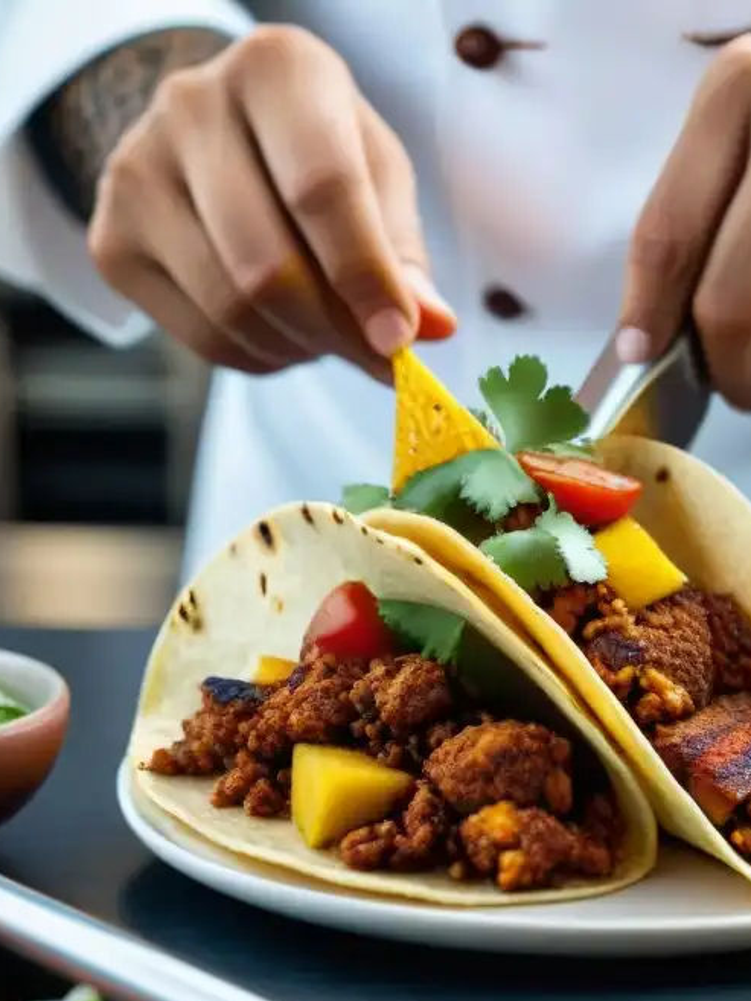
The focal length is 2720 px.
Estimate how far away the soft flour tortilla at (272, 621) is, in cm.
70.6
